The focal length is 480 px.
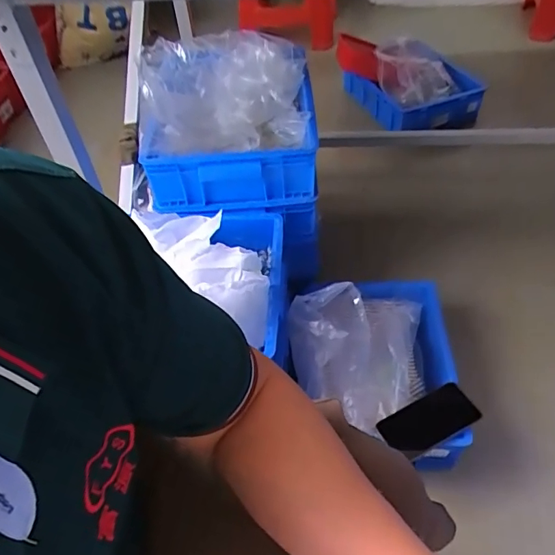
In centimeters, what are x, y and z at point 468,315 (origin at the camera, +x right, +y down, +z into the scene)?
(43.3, 8.6, 109.0)

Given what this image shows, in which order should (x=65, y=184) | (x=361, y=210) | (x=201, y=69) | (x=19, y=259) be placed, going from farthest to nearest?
(x=361, y=210), (x=201, y=69), (x=65, y=184), (x=19, y=259)

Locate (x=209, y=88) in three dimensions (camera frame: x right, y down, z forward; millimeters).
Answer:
(-128, -355, 903)

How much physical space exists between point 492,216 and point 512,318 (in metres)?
0.392

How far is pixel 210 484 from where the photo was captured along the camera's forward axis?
0.447 metres

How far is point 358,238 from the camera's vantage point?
138.6 centimetres

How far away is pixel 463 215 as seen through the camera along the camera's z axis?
4.408 ft

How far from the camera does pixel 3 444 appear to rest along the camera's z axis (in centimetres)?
18.1

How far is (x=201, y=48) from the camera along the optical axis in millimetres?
935

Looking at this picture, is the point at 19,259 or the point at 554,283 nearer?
the point at 19,259

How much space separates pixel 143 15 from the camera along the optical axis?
0.969 metres

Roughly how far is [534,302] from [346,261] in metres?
0.572

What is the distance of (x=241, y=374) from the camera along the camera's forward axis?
36.9 cm

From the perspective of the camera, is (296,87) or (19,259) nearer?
(19,259)

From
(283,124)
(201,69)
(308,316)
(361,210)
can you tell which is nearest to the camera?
(308,316)

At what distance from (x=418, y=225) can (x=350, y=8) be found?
1218mm

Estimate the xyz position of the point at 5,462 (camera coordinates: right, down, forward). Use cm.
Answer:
(-10.2, 7.0, 18.1)

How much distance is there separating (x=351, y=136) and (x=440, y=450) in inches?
30.06

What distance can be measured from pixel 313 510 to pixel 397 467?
13.0cm

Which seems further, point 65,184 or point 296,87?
point 296,87

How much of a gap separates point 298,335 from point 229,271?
0.525 ft

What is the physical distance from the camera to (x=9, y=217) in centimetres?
20.1

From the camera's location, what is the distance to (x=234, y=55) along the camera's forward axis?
90.7cm
